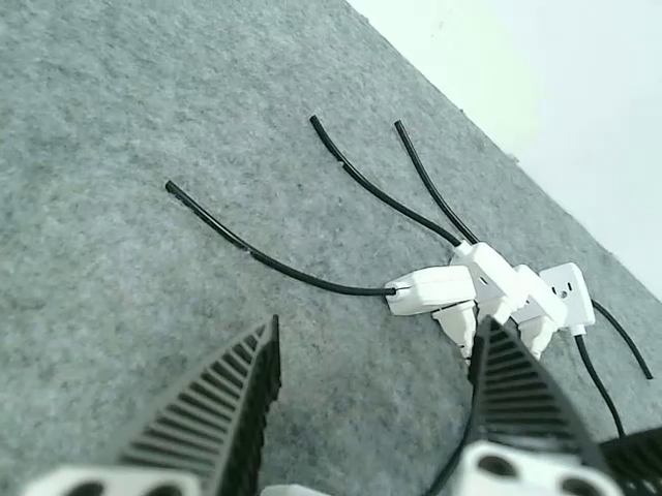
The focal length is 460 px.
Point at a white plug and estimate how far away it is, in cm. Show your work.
Position in the image: (564, 278)
Opposite edges: (557, 266), (585, 330)
Apparent span = √((585 - 557)² + (330 - 266)²) = 70 px
True span ≈ 5.3 cm
Depth = focal length · true span / apparent span = 460 · 5.3 / 70 = 34.8 cm
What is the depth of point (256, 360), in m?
0.10
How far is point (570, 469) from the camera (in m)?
0.07
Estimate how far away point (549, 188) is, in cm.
49.0
